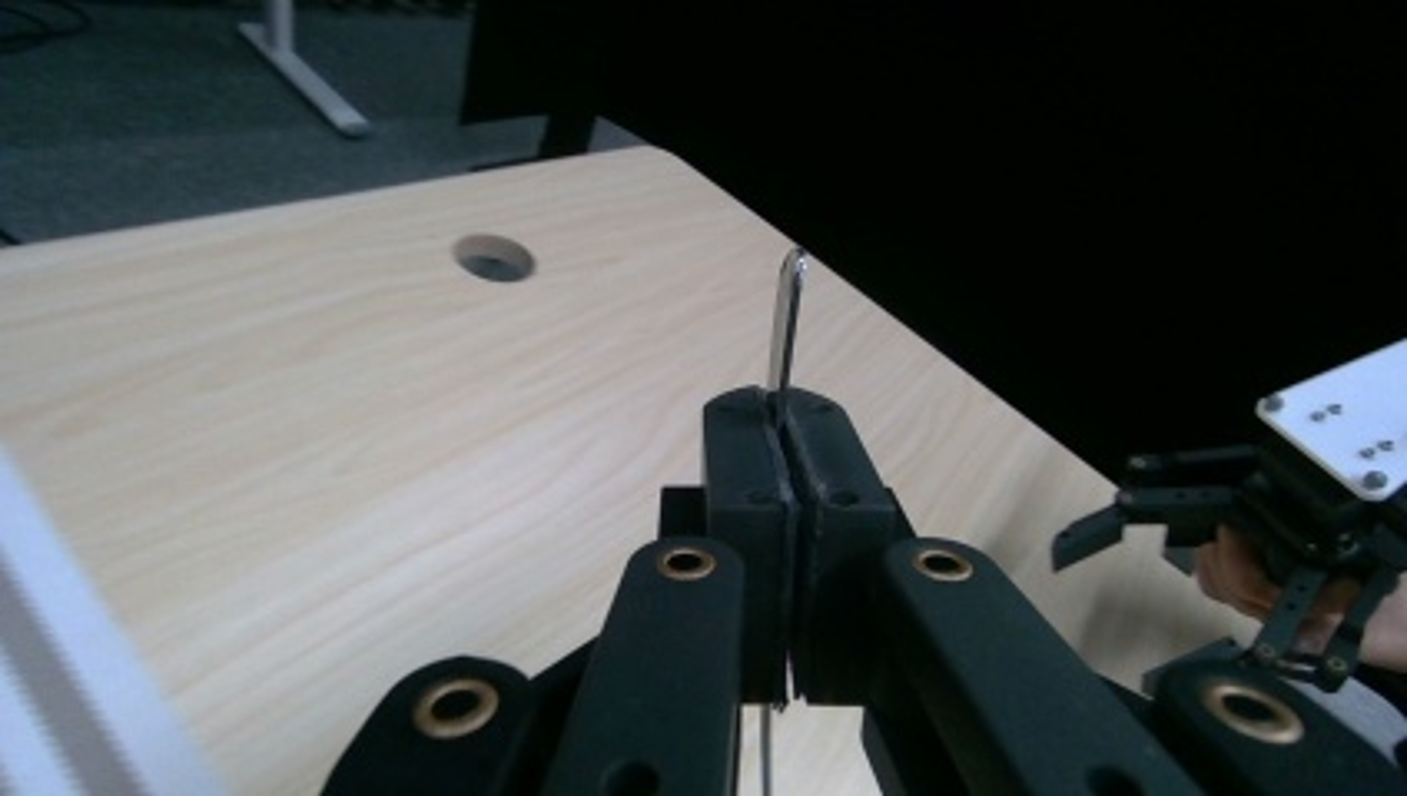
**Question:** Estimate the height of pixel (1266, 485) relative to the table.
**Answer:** About 12.2 cm

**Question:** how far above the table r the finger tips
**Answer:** About 19.2 cm

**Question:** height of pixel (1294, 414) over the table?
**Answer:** About 15.9 cm

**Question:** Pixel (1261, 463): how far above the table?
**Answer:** About 12.6 cm

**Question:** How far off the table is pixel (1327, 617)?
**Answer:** About 10.4 cm

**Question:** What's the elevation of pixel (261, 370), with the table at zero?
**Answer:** About 0.0 cm

